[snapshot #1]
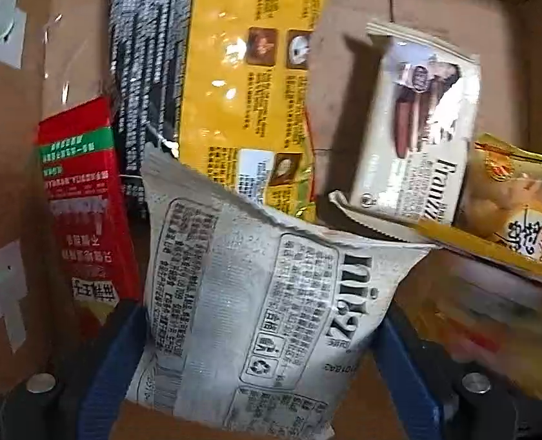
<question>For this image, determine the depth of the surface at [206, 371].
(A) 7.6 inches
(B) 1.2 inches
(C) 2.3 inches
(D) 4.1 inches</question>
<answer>D</answer>
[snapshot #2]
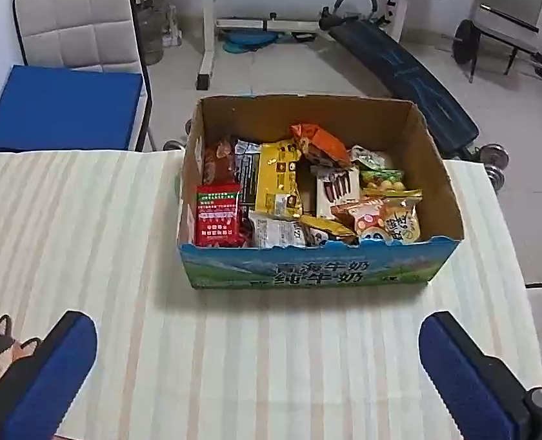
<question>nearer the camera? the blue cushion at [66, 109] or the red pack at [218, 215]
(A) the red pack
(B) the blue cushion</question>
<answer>A</answer>
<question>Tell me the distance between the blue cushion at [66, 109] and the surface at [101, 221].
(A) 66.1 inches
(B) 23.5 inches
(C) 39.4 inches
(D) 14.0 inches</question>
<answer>B</answer>
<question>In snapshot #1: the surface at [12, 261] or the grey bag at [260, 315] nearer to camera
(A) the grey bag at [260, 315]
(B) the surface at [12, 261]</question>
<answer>A</answer>
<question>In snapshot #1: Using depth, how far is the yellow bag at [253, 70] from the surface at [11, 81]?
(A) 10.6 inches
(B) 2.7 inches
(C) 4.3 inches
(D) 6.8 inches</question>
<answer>C</answer>
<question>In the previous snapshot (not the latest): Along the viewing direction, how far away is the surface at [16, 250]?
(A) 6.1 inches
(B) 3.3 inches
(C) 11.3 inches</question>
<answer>A</answer>
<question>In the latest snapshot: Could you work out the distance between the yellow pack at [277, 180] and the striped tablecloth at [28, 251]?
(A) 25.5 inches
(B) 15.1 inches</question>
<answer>B</answer>
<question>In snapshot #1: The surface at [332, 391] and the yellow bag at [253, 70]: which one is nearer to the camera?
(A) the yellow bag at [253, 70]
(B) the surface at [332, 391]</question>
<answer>B</answer>
